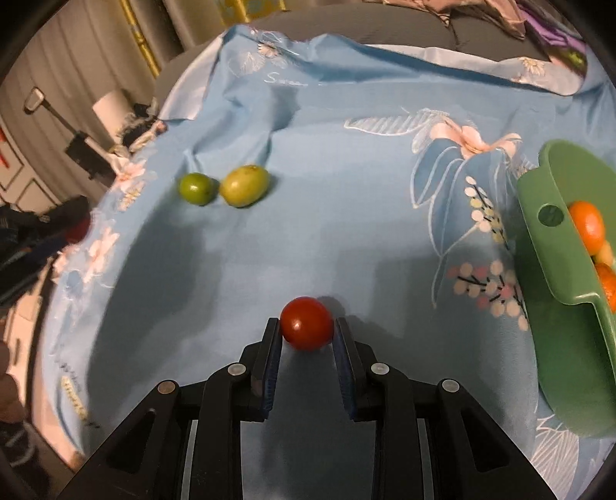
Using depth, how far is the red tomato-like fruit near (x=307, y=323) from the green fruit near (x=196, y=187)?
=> 18.3cm.
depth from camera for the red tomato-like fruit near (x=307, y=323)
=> 11.1cm.
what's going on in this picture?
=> a black gripper has its two fingers on either side of a small round red fruit, with two greenish fruits further back and a green container of orange ones on the right.
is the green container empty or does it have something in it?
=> it has something in it
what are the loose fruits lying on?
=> a blue flowered cloth
